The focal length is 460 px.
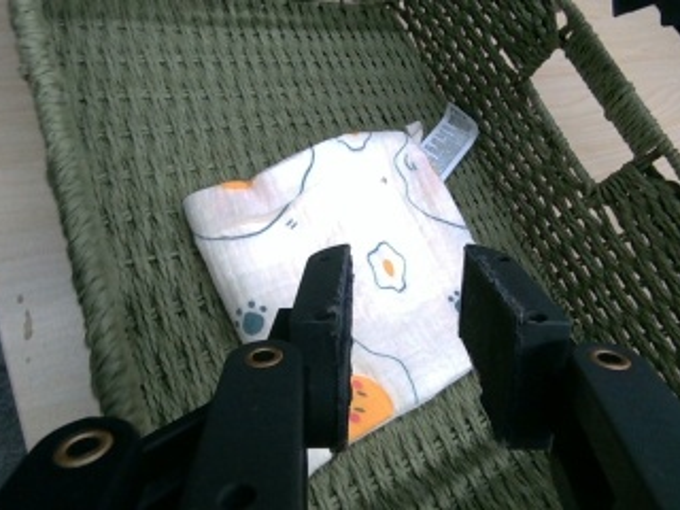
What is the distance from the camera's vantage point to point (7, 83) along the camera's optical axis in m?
0.254

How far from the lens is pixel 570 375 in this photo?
0.229 feet

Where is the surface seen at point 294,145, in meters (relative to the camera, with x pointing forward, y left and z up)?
(0.290, 0.028, 0.068)

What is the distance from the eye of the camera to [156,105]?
270mm

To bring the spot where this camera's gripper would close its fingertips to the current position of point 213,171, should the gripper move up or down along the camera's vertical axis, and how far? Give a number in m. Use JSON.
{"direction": "up", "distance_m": 0.055}

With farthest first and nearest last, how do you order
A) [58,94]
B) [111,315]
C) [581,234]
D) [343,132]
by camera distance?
1. [343,132]
2. [581,234]
3. [58,94]
4. [111,315]

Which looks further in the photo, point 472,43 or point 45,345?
point 472,43

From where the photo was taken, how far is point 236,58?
1.006 ft

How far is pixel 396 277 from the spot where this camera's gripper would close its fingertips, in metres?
0.140

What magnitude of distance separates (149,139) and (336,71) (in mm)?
143

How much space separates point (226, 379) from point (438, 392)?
192mm

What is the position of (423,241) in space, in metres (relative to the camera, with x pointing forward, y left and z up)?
(0.268, -0.049, 0.008)

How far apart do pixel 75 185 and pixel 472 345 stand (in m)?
0.100

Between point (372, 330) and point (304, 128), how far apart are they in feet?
0.466

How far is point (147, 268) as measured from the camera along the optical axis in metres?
0.227

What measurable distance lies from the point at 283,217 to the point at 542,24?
190 mm

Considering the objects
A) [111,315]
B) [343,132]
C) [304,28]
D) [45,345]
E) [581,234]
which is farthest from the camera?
[304,28]

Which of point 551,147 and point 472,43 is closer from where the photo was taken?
point 551,147

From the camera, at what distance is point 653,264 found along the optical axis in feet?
0.779

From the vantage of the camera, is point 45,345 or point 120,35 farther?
point 120,35

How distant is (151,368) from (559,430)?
0.181 m

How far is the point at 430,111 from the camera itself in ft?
1.134

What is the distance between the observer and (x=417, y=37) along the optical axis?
367mm

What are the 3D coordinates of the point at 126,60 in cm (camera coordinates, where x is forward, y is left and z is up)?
(27.6, 12.4, 11.4)

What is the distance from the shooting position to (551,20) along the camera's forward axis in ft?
0.844

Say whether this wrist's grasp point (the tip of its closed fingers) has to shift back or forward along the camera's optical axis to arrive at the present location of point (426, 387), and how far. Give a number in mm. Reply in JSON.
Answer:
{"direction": "forward", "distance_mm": 123}

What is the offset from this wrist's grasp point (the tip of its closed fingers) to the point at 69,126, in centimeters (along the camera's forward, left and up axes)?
(0.9, 8.6, 4.1)
